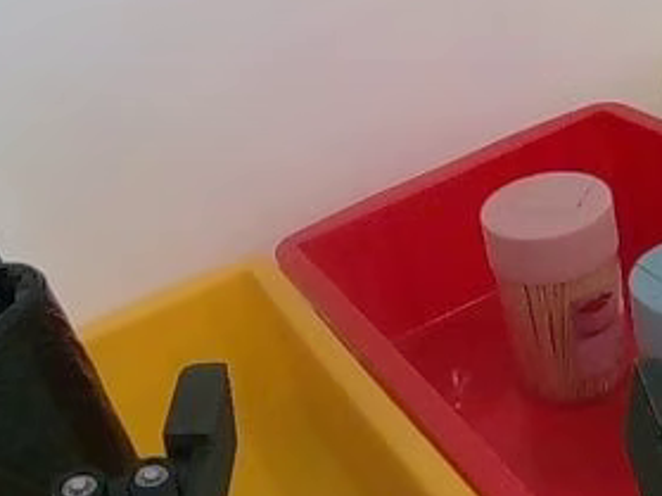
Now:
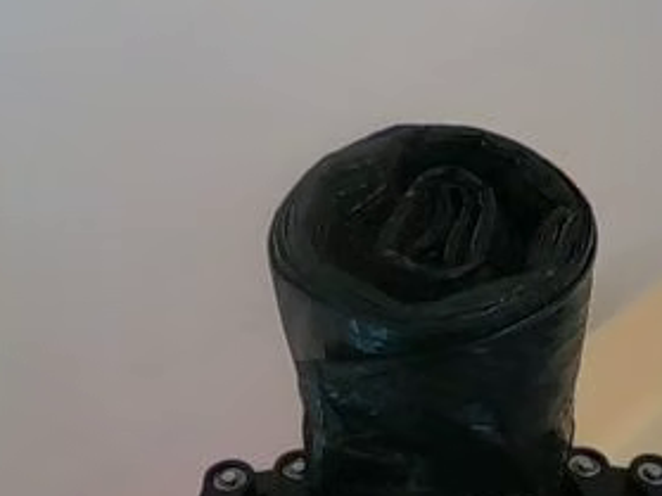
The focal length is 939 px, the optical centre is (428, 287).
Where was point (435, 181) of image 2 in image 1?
moved
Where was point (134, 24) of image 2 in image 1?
out of view
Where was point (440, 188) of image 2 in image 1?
moved
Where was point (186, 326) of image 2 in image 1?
out of view
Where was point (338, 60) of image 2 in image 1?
out of view
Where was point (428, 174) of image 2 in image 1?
moved
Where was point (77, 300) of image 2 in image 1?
out of view
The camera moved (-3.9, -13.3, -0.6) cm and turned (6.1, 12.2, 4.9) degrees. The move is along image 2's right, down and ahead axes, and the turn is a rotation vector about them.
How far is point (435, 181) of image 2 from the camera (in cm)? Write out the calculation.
Match in image 1: it moved, so can't triangulate
Depth: about 14.0 cm
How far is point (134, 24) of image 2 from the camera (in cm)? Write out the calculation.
Match in image 1: out of view, so can't triangulate
Depth: about 36.5 cm
